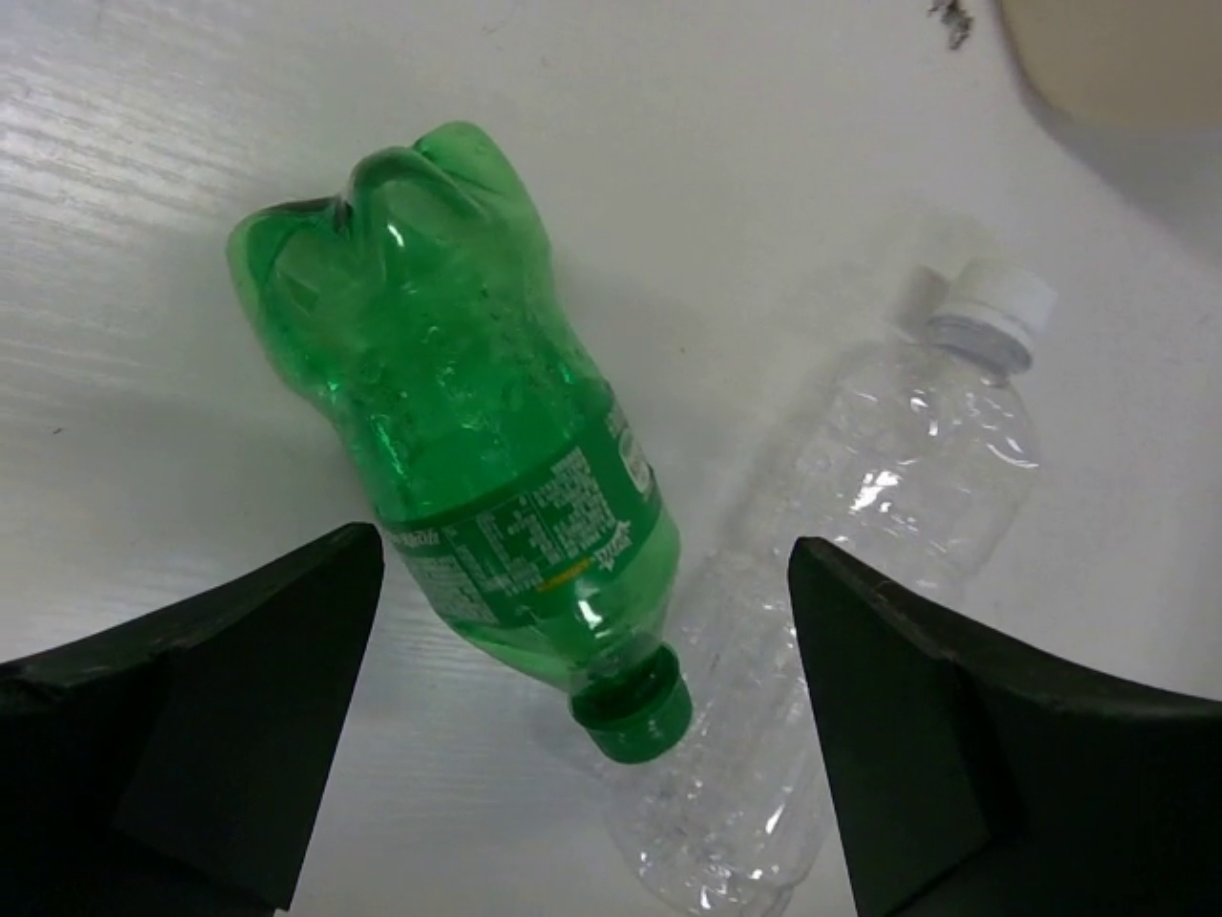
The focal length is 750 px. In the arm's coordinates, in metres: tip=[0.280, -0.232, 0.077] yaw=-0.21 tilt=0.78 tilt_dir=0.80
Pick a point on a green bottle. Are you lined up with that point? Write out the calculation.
Green bottle: at (396, 297)
Spot straight below the gripper: (575, 545)
Offset right in the image ≈ -0.030 m
Offset up in the image ≈ 0.049 m
Image right, in the arm's axes = (cos(yaw), sin(yaw)) = (cos(-0.21), sin(-0.21)) = (0.978, -0.208)
Image up, in the arm's axes = (-sin(yaw), cos(yaw)) = (0.208, 0.978)
Move = offset right · image right + offset up · image up = -0.030 · (0.978, -0.208) + 0.049 · (0.208, 0.978) = (-0.019, 0.054) m
Target = tip + move = (0.280, -0.232) + (-0.019, 0.054) = (0.261, -0.178) m
Distance to move = √((-0.019)² + 0.054²) = 0.057 m
Lined up (within 0.02 m)? 0.057 ≥ 0.02, so no
